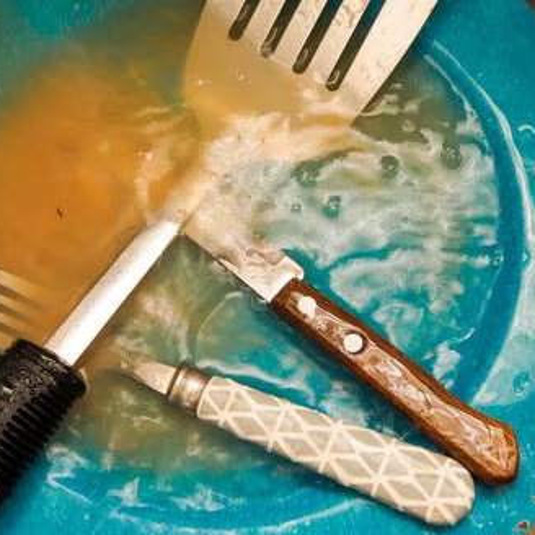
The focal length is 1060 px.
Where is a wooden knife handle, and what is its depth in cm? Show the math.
Location: (402, 384)
Opposite edges: (284, 289), (516, 475)
Size in pixels = √((516 - 284)² + (475 - 289)²) = 297 px
Actual size ≈ 9.9 cm
Depth = focal length × actual size / size in pixels = 1060 × 9.9 / 297 = 35.3 cm
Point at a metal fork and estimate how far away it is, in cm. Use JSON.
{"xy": [242, 406], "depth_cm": 35.3}
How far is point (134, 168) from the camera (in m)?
0.386
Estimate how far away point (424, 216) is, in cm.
38.9
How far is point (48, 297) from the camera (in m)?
0.374
